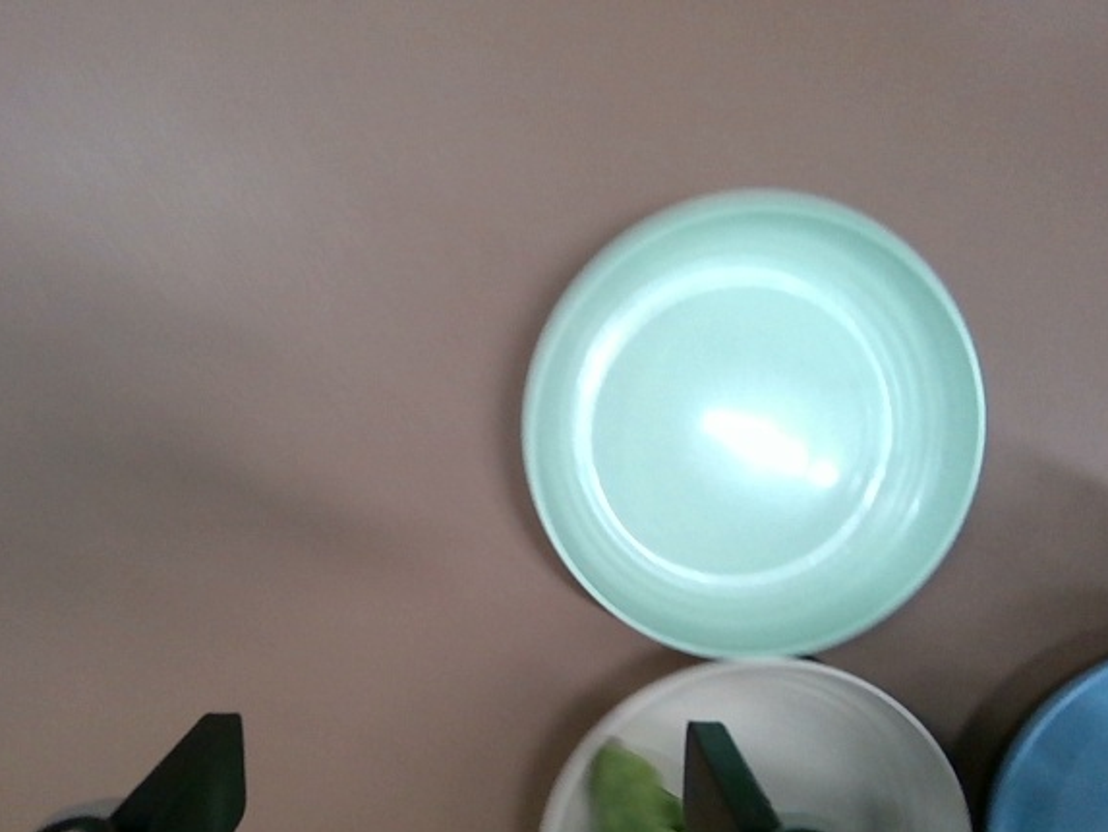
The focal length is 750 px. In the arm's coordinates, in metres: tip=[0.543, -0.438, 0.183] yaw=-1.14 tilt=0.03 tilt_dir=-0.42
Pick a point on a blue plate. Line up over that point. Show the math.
Blue plate: at (1058, 794)
Where the gripper would land: (483, 579)
Offset right in the picture ≈ 0.269 m
Offset up in the picture ≈ -0.108 m
Picture right, in the arm's axes = (cos(yaw), sin(yaw)) = (cos(-1.14), sin(-1.14)) = (0.418, -0.909)
Picture up, in the arm's axes = (-sin(yaw), cos(yaw)) = (0.909, 0.418)
Move = offset right × picture right + offset up × picture up = 0.269 × (0.418, -0.909) + (-0.108) × (0.909, 0.418) = (0.014, -0.290) m
New position = tip + move = (0.543, -0.438) + (0.014, -0.290) = (0.557, -0.728) m
Length of the move = √(0.014² + (-0.290)²) = 0.290 m
Lined up already (within 0.02 m)? 0.290 ≥ 0.02, so no
